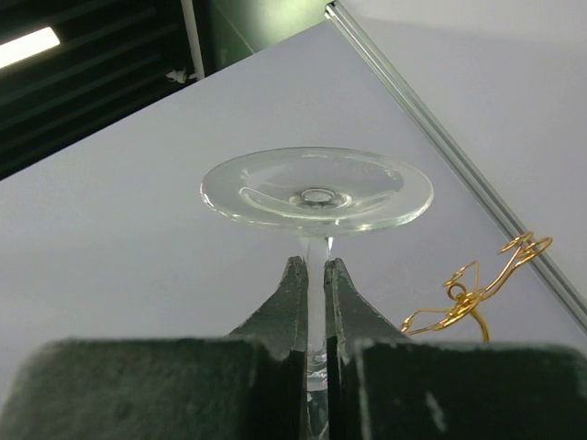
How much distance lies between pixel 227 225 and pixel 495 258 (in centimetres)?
53.7

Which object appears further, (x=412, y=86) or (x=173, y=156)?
(x=412, y=86)

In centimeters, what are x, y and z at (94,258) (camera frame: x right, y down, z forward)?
(-34.7, 6.9, 72.2)

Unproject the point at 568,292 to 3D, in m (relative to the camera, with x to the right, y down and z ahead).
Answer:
(0.545, 0.145, 0.742)

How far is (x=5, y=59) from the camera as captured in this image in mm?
1861

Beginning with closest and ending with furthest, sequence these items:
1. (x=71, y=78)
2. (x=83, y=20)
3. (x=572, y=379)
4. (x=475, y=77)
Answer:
(x=572, y=379) → (x=475, y=77) → (x=83, y=20) → (x=71, y=78)

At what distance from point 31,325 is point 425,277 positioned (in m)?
0.69

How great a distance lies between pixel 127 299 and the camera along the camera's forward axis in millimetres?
705

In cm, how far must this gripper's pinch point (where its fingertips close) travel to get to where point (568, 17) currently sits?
58.1

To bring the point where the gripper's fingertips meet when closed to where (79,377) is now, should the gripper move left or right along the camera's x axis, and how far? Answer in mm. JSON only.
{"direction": "left", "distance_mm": 27}

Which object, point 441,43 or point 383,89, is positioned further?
point 383,89

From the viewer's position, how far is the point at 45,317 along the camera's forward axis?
0.69m

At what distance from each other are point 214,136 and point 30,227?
0.36m

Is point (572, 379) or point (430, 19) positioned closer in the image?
point (572, 379)

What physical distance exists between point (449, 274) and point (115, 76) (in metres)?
2.23

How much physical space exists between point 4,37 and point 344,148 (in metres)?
1.83

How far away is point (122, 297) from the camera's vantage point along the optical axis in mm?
706

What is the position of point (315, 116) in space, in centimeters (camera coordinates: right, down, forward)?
(4.7, -21.8, 83.6)

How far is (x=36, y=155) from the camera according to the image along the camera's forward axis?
7.965ft

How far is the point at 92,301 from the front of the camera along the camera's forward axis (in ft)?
2.30

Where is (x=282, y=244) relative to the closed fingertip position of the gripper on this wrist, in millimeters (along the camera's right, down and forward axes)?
(-30, 28, 602)

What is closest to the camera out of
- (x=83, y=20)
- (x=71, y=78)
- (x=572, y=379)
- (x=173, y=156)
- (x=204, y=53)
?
(x=572, y=379)

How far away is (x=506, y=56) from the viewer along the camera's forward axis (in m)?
0.61

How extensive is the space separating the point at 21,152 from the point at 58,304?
6.803 ft

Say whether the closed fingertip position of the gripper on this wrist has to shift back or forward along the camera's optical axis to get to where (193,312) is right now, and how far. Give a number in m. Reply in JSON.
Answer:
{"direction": "forward", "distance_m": 0.556}

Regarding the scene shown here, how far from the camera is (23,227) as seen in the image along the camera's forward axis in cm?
73.1

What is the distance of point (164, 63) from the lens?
2.46m
